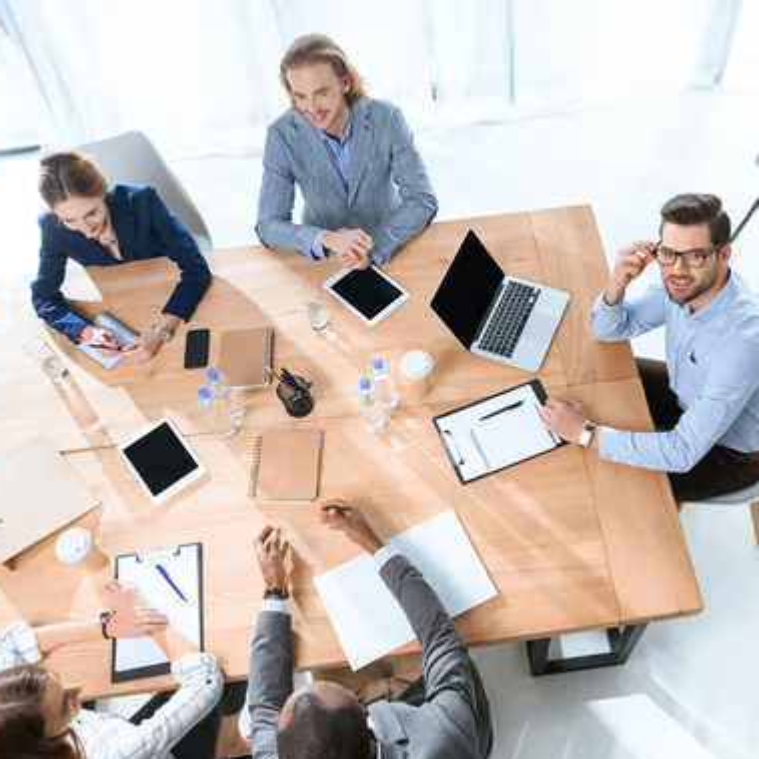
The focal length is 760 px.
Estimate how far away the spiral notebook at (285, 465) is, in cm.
191.9
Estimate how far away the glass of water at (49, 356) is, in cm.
215.4
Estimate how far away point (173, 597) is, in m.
1.772
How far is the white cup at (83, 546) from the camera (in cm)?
178.4
